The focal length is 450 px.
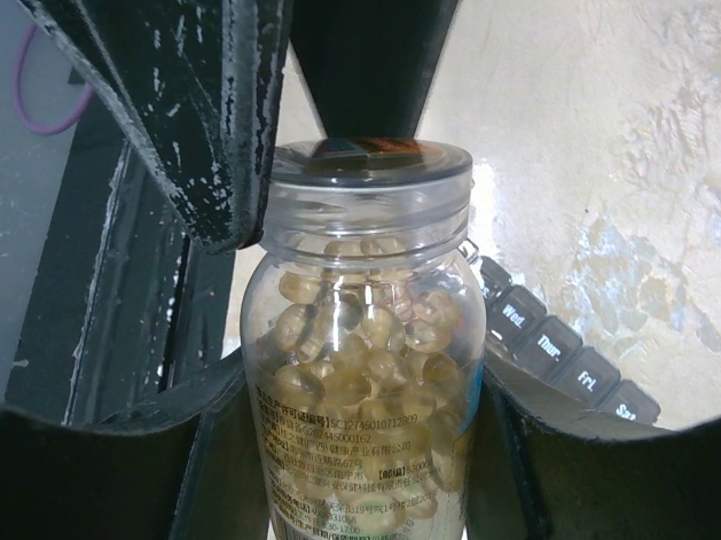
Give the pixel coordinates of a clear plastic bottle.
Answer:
(362,432)

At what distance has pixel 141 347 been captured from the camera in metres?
0.323

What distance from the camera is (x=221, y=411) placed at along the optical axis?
8.0cm

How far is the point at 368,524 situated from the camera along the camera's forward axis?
0.281 ft

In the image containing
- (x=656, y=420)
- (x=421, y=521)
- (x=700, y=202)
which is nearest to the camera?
(x=421, y=521)

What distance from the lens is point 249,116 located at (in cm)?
6.5

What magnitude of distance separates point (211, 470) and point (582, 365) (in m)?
0.253

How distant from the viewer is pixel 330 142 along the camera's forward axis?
9.8 centimetres

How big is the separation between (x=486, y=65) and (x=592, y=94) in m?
0.084

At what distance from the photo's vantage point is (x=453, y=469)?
93mm

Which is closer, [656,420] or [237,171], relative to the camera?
[237,171]

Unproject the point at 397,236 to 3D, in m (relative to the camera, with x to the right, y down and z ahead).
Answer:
(0.006, -0.006, 0.076)

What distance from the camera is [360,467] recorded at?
8.2 centimetres

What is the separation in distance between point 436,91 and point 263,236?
0.319m

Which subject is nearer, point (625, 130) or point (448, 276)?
point (448, 276)

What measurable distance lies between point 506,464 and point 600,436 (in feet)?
0.091

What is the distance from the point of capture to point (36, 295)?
339mm

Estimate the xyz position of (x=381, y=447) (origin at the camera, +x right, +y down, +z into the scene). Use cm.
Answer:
(0.4, 3.2, 8.1)
